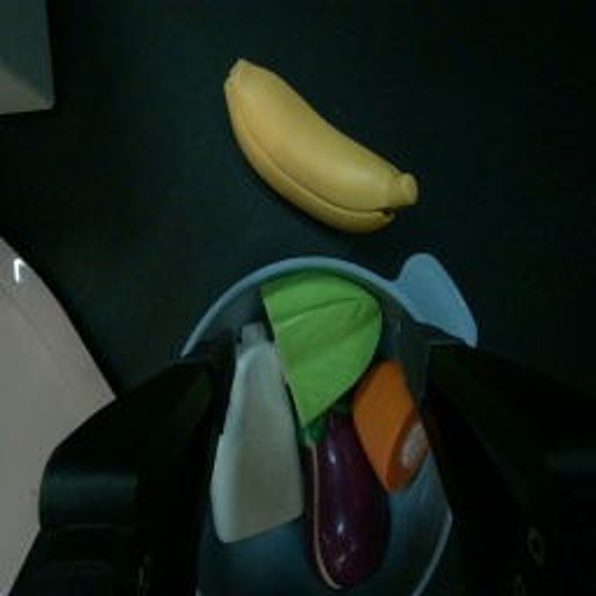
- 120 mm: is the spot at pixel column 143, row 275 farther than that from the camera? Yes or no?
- Yes.
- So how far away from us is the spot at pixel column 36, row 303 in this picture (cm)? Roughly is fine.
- Depth: 20 cm.
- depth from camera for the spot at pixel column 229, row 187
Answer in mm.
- It's 216 mm away.
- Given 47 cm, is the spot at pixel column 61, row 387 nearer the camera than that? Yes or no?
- Yes.
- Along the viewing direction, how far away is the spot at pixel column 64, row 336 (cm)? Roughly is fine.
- Somewhere near 20 cm.
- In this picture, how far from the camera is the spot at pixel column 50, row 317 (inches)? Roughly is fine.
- 8 in from the camera.
